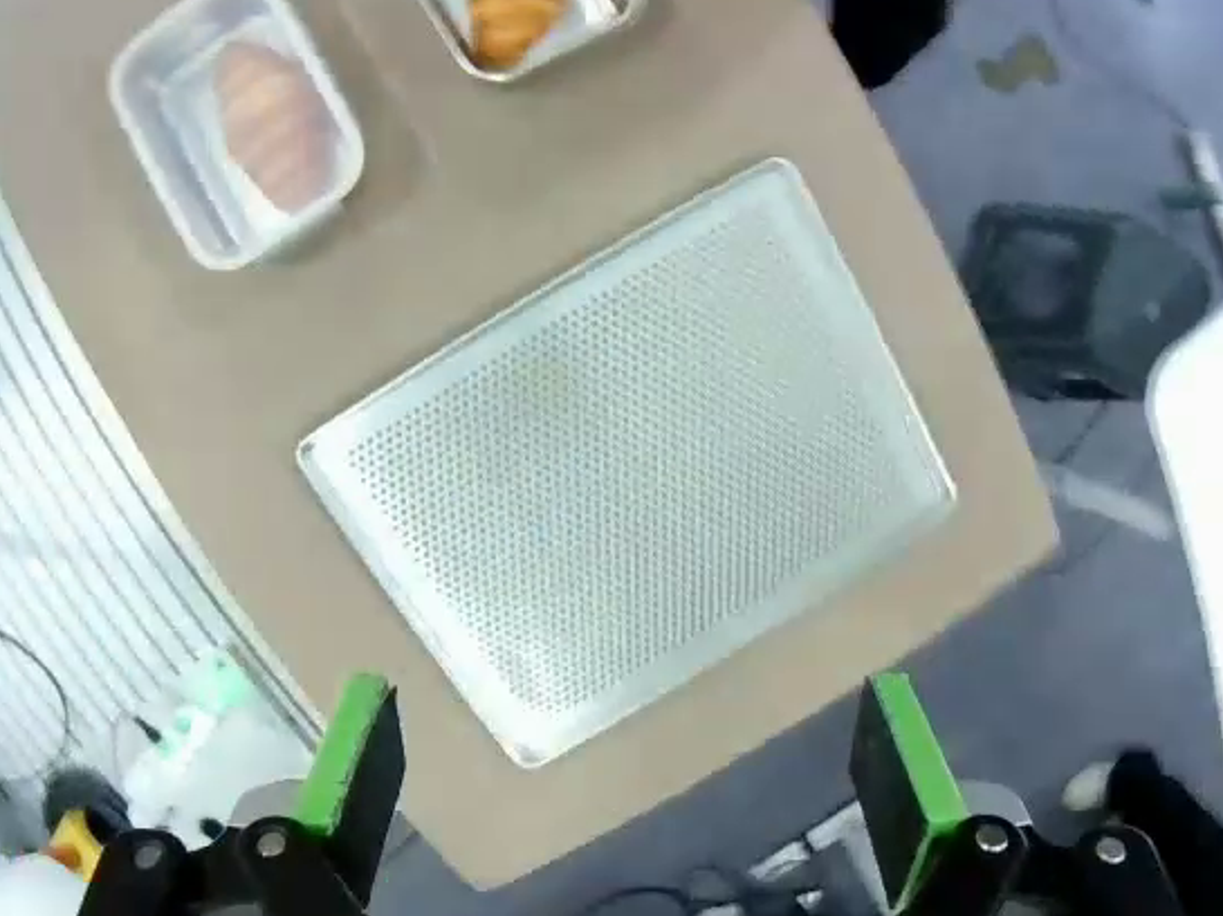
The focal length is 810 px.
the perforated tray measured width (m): 0.41
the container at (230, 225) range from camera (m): 0.51
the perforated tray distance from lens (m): 0.58
